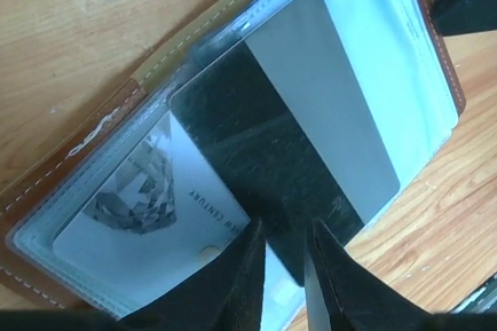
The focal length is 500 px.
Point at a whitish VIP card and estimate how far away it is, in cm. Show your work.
Pixel: (162, 218)
Opposite edges: (94, 277), (210, 166)
Span in pixels = √((210 − 94)² + (277 − 166)²) = 161 px
Physical span ≈ 4.2 cm
Depth = focal length × physical span ÷ span in pixels = 500 × 4.2 ÷ 161 = 13.0 cm
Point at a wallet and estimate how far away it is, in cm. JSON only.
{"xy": [279, 119], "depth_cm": 14.5}
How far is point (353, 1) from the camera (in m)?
0.148
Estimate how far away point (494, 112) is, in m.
0.232
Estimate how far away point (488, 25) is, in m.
0.170
